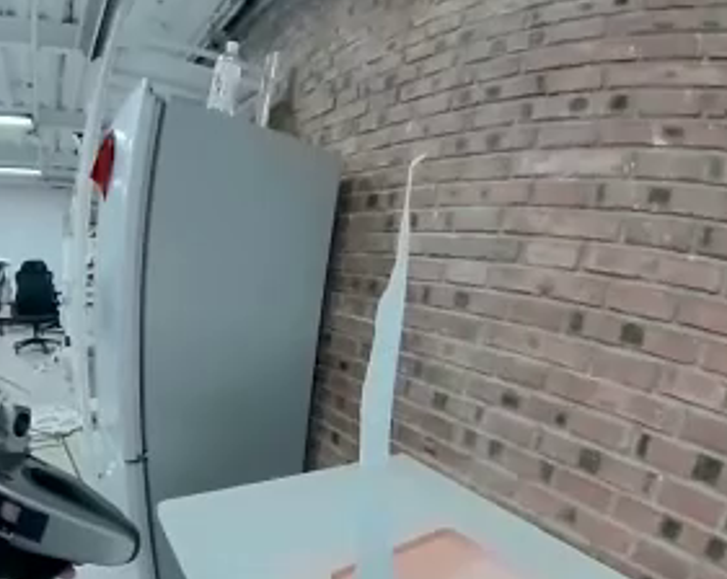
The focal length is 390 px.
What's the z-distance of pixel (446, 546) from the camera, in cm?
50.0 cm.

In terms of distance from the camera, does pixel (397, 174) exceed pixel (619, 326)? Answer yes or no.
Yes.

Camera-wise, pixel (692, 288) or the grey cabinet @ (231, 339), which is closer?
Pixel (692, 288).

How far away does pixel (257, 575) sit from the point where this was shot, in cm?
42.6 cm.

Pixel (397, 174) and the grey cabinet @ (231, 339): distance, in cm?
62.2 cm.

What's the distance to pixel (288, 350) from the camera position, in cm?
110.0 cm.

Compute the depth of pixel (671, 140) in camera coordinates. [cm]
59.7 cm.

